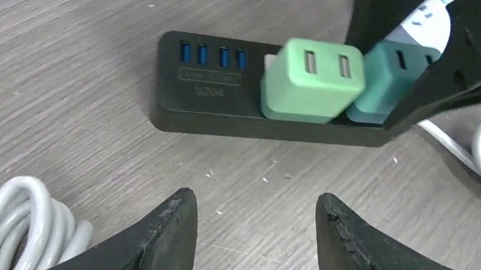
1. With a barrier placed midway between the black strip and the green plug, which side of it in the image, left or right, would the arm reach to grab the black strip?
left
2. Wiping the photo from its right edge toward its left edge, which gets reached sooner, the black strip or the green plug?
the green plug
